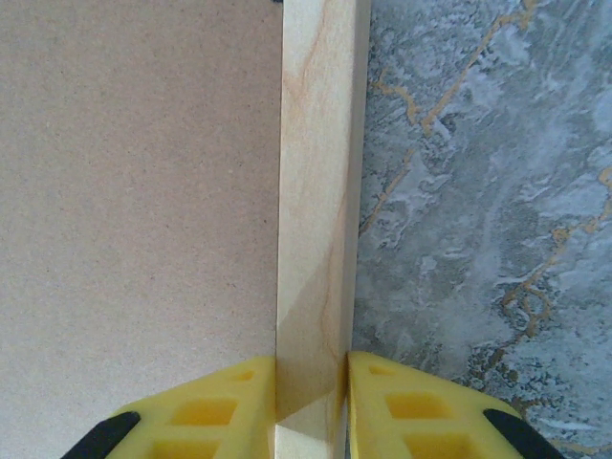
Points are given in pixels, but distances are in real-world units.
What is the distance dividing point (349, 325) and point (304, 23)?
0.225 feet

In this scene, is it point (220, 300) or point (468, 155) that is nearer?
point (468, 155)

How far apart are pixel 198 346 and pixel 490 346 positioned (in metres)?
0.079

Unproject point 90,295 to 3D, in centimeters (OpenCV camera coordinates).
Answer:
(-7.1, 2.2, 12.1)

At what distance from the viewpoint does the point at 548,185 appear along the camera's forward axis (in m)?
0.077

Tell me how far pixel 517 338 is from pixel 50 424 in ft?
0.525

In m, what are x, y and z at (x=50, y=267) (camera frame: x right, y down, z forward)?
(-0.087, 0.013, 0.125)

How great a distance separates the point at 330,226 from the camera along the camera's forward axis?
81 mm

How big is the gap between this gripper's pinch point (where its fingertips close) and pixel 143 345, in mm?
58

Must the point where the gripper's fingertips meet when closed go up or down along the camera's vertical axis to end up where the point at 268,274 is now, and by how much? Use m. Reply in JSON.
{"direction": "up", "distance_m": 0.023}

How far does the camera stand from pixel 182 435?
0.192ft

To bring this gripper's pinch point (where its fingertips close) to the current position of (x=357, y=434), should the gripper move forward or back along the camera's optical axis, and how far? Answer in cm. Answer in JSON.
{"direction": "back", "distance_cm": 1.9}

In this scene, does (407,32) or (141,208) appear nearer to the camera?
(407,32)

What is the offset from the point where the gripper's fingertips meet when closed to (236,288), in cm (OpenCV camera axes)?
(-2.1, -1.9, 1.1)

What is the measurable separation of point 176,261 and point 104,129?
0.045 metres

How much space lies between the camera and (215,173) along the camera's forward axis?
0.101 metres

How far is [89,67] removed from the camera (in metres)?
0.109

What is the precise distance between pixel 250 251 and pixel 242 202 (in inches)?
0.52

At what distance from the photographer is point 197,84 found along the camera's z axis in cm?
10.0

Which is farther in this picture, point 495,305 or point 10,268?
point 10,268

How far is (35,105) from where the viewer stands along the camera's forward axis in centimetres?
11.6

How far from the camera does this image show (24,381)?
0.450ft

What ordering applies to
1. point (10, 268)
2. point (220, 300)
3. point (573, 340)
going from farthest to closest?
point (10, 268) → point (220, 300) → point (573, 340)

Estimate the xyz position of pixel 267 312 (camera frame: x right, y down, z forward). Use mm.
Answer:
(-11, 23, 103)

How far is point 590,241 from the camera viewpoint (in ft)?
0.248

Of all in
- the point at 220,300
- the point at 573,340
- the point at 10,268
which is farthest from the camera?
the point at 10,268

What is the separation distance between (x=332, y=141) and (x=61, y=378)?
0.129 meters
